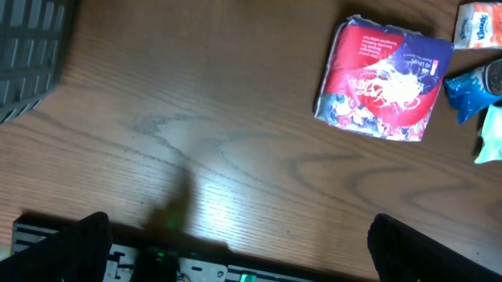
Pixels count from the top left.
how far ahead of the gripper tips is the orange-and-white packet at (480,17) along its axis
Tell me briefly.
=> About 277 millimetres along the axis.
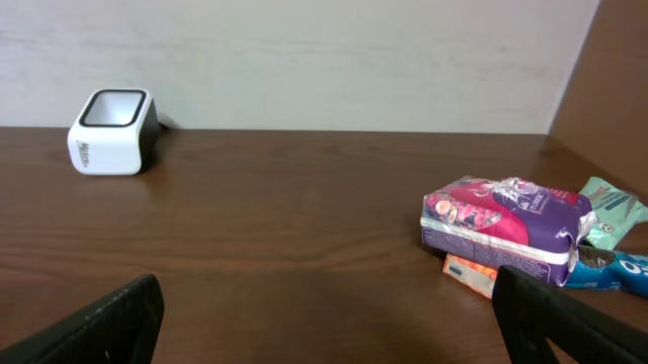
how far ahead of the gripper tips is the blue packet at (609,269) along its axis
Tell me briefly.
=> About 168 millimetres along the axis.
